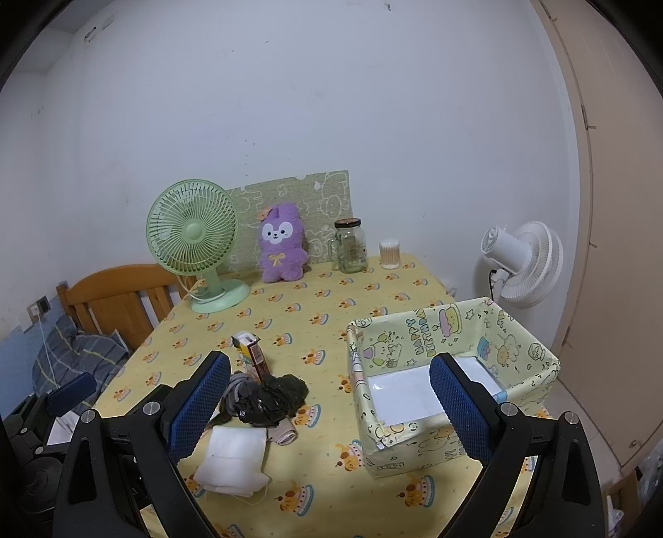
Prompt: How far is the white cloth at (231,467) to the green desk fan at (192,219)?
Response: Approximately 0.461m.

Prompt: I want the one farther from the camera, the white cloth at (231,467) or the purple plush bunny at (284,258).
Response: The purple plush bunny.

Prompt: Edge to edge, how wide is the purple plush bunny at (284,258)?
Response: Approximately 0.116m.

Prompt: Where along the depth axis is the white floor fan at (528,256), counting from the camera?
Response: Approximately 0.594m.

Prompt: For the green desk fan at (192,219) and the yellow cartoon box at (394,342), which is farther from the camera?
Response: The green desk fan.

